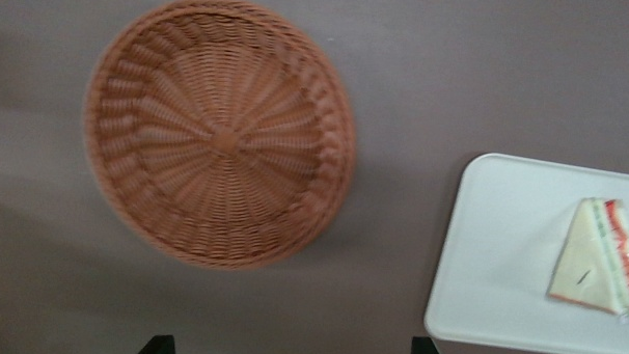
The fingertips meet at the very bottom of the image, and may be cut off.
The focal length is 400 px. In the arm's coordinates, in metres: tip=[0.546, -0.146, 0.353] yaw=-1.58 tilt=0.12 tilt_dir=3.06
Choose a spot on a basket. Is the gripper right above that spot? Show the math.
Basket: pixel (220, 130)
Where the gripper would land: (316, 178)
Offset right in the picture ≈ -0.112 m
Offset up in the picture ≈ 0.058 m
Picture right, in the arm's axes = (cos(yaw), sin(yaw)) = (cos(-1.58), sin(-1.58)) = (-0.009, -1.000)
Picture up, in the arm's axes = (-sin(yaw), cos(yaw)) = (1.000, -0.009)
Move = offset right × picture right + offset up × picture up = -0.112 × (-0.009, -1.000) + 0.058 × (1.000, -0.009) = (0.059, 0.111) m
New position = tip + move = (0.546, -0.146) + (0.059, 0.111) = (0.605, -0.035) m
Distance to move = √(0.059² + 0.111²) = 0.126 m
Lined up (within 0.02 m)? 0.126 ≥ 0.02, so no
